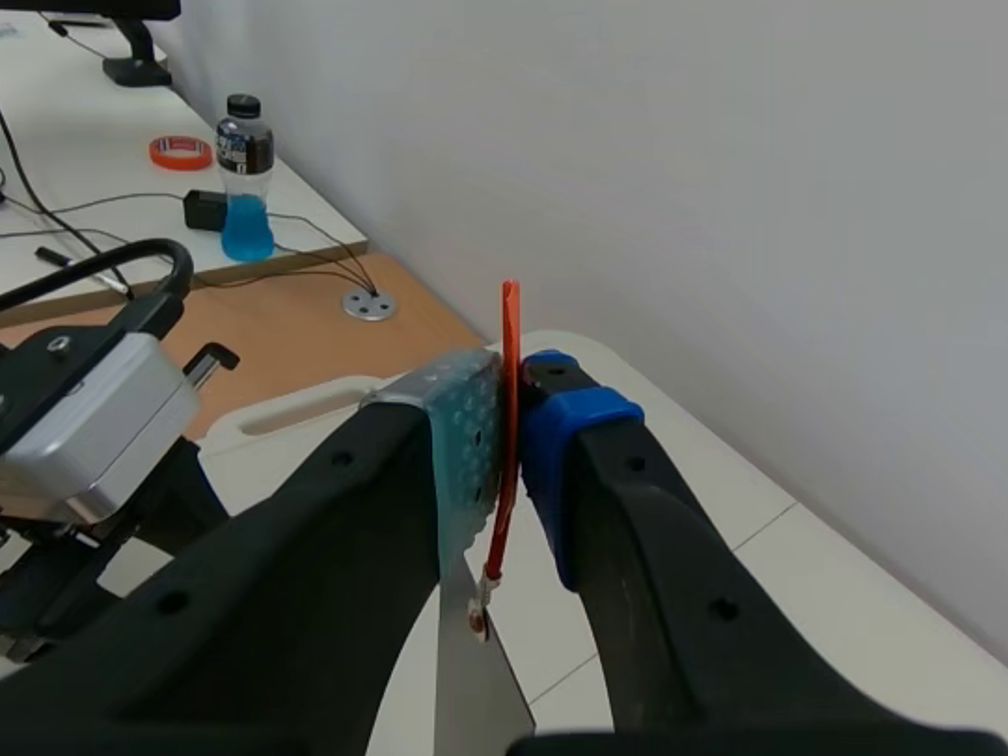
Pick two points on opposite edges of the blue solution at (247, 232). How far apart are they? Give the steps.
Real span ≈ 9.0 cm
Edge pixels: (247, 196), (247, 261)
Apparent span = 261 − 196 = 65 px
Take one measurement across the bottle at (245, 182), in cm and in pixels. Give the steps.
Real span ≈ 22.6 cm
Edge pixels: (245, 95), (245, 261)
Apparent span = 261 − 95 = 166 px
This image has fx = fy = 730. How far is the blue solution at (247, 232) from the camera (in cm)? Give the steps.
Depth = focal length × real span / apparent span = 730 × 9.0 / 65 = 101.1 cm
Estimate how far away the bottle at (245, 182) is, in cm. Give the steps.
Depth = focal length × real span / apparent span = 730 × 22.6 / 166 = 99.4 cm
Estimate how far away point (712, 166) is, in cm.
68.8
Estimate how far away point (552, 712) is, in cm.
40.5
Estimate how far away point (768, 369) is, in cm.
71.1
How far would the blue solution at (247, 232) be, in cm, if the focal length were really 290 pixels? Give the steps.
Depth = focal length × real span / apparent span = 290 × 9.0 / 65 = 40.2 cm
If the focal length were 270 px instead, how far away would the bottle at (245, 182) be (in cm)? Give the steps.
Depth = focal length × real span / apparent span = 270 × 22.6 / 166 = 36.8 cm
